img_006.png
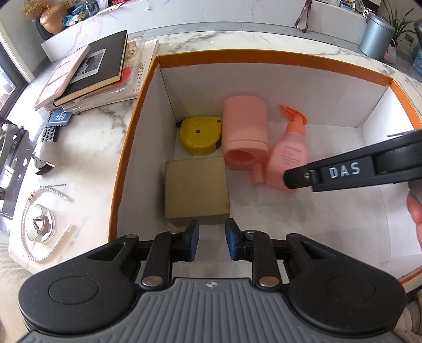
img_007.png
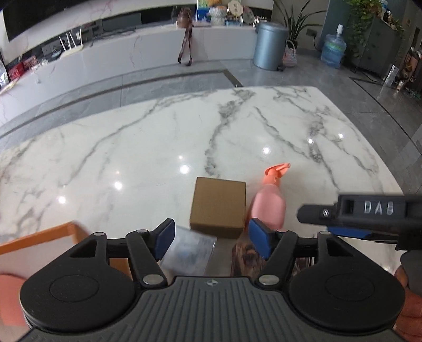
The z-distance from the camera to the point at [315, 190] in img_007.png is 29.7 centimetres.
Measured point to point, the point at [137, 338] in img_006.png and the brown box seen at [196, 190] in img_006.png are 14.7 centimetres apart.
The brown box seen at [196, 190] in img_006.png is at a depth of 17.9 centimetres.
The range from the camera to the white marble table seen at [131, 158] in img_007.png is 32.8 centimetres.
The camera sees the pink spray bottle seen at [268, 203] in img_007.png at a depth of 23.3 centimetres.
